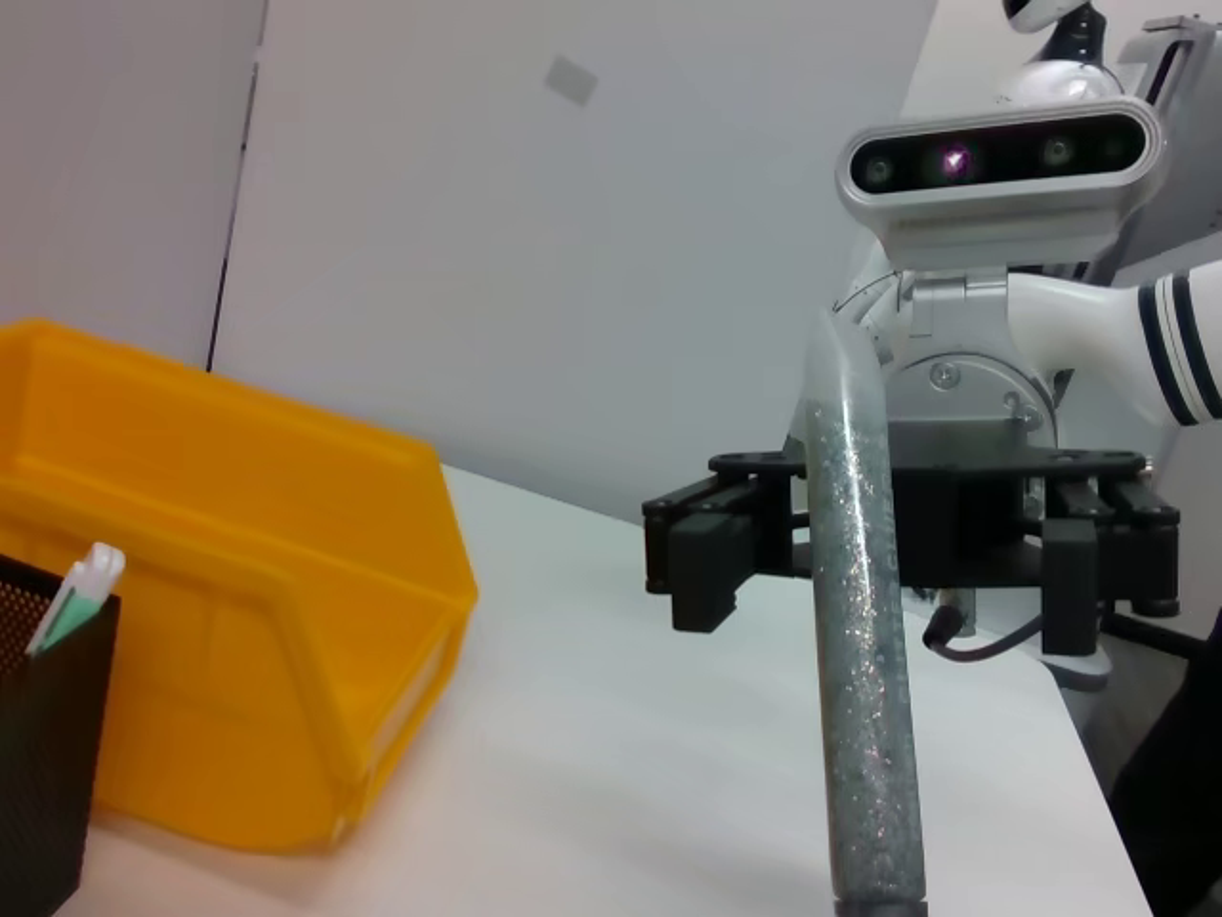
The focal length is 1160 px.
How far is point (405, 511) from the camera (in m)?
0.486
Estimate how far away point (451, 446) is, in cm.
82.7
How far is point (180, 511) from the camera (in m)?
0.502
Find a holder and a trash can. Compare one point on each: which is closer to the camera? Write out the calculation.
Holder: pixel (39, 767), depth ≈ 32.3 cm
Trash can: pixel (212, 614), depth ≈ 36.8 cm
Comparison: 32.3 < 36.8
Closer to the camera: holder
